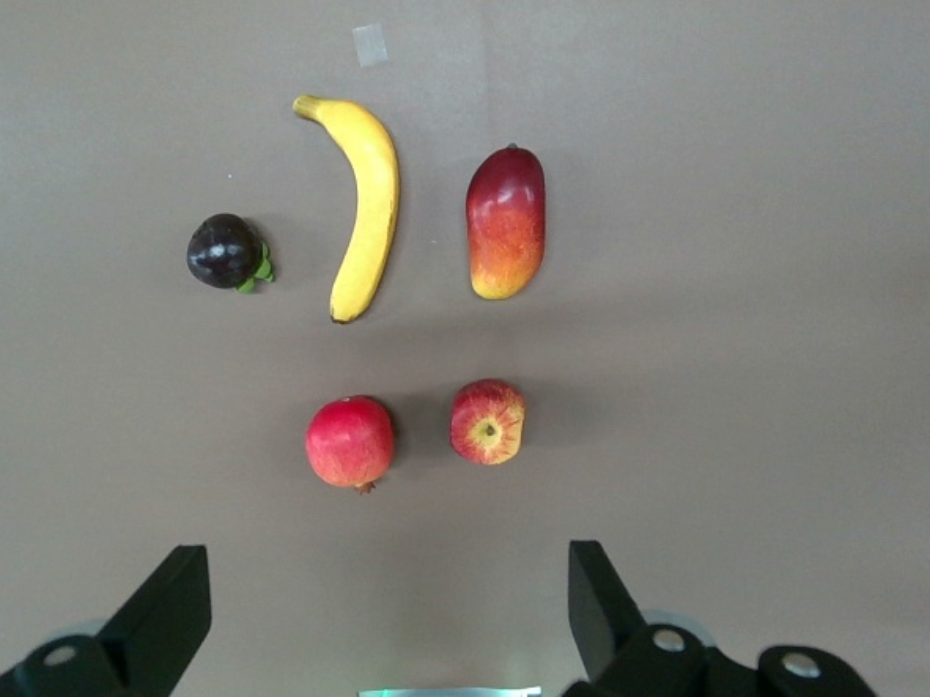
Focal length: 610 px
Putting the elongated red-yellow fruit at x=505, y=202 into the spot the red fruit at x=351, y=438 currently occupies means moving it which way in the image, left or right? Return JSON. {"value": "left"}
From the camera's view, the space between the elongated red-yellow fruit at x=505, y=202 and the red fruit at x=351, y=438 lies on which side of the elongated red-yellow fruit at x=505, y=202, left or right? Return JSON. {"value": "left"}
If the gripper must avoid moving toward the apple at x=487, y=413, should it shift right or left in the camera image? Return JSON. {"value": "left"}
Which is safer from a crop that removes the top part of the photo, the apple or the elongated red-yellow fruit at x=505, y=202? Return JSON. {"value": "the apple"}
